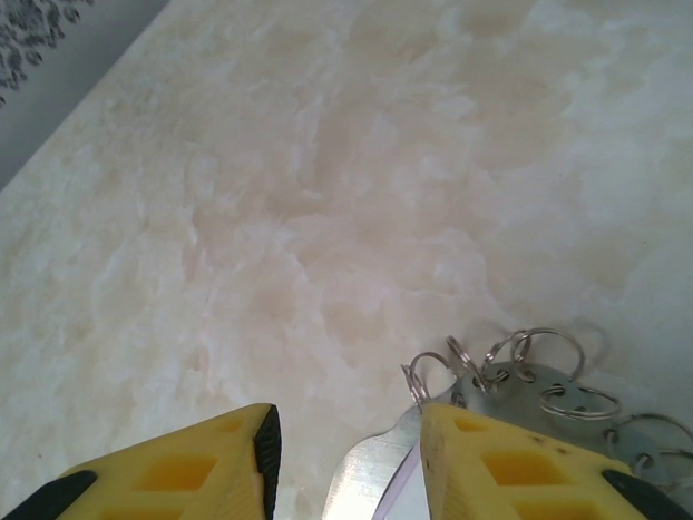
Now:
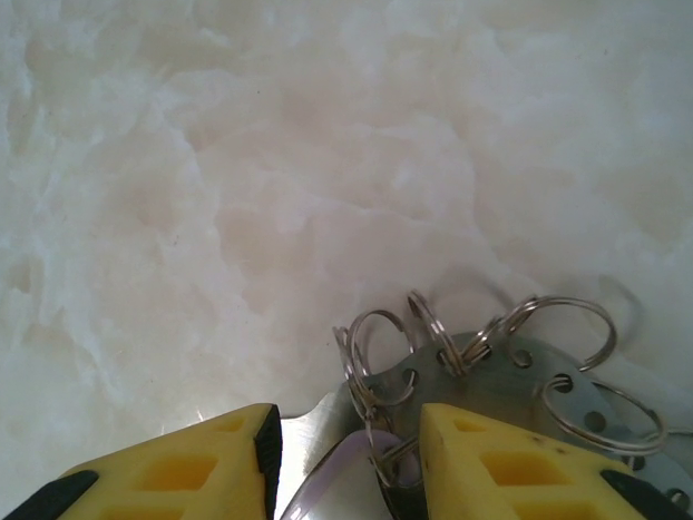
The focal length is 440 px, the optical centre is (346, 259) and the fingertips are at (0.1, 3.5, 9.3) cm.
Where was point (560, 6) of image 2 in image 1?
[529, 150]
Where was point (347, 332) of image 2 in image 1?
[409, 368]
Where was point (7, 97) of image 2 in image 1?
[181, 246]
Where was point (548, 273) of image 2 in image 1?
[540, 319]
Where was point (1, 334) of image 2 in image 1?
[182, 401]
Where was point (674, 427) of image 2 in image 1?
[636, 410]
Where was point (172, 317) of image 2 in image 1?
[295, 377]
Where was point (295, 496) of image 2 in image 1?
[378, 504]
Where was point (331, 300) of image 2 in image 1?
[400, 353]
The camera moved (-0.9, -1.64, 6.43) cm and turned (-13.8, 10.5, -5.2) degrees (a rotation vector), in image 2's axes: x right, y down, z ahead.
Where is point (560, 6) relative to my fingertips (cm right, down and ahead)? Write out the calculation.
Match in image 1: (529, 150)
Lens distortion: small
With the camera's turn undone = (529, 150) rotated by (13.8, -10.5, 5.2) degrees = (465, 53)
Shift in x = 465 - 560 = -95 px
Pixels from centre = 465 - 346 = 119 px
Depth = (focal length * move right - pixels from centre * move ahead) / shift = (440 * (-0.9) - 119 * 6.43) / (-95) = (-396 - 765.17) / (-95) = -1161.17 / (-95) = 12.2 cm
Right of the camera = (x - centre x) * depth / focal length = (560 - 346) * 12.2 / 440 = 5.9 cm
Down from the camera = (y - centre y) * depth / focal length = (6 - 259) * 12.2 / 440 = -7.0 cm
From the fingertips = (right, down, depth) - fingertips = (5.9, -7.0, 12.2) - (0.1, 3.5, 9.3) = (5.8, -10.5, 2.9) cm
Between the fingers? no
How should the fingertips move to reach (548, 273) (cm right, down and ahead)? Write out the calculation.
Match in image 1: (540, 319)
Lens distortion: small
With the camera's turn undone = (540, 319) rotated by (13.8, -10.5, 5.2) degrees = (448, 225)
Shift in x = 448 - 548 = -100 px
Pixels from centre = 448 - 346 = 102 px
Depth = (focal length * move right - pixels from centre * move ahead) / shift = (440 * (-0.9) - 102 * 6.43) / (-100) = (-396 - 655.86) / (-100) = -1051.86 / (-100) = 10.5 cm
Right of the camera = (x - centre x) * depth / focal length = (548 - 346) * 10.5 / 440 = 4.8 cm
Down from the camera = (y - centre y) * depth / focal length = (273 - 259) * 10.5 / 440 = 0.3 cm
From the fingertips = (right, down, depth) - fingertips = (4.8, 0.3, 10.5) - (0.1, 3.5, 9.3) = (4.7, -3.2, 1.2) cm
Between the fingers? no
